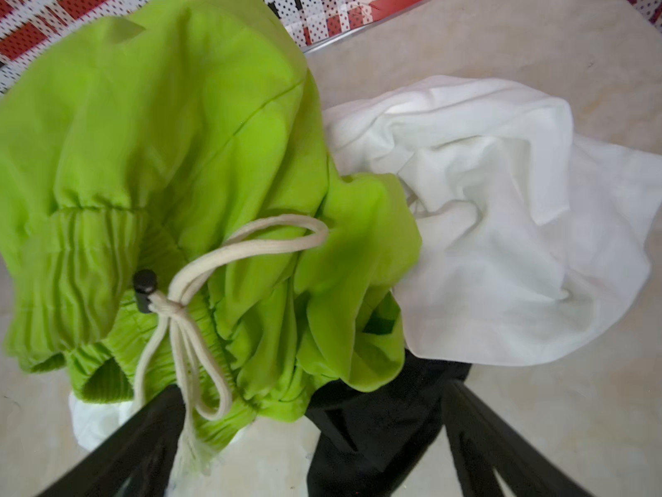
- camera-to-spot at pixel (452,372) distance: 18.7 centimeters
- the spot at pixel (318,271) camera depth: 15.6 centimeters
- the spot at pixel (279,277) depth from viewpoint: 15.7 centimeters
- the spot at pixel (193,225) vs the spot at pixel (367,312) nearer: The spot at pixel (193,225)
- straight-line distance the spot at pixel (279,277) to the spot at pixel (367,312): 5.6 centimeters
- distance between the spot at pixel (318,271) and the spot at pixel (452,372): 11.1 centimeters
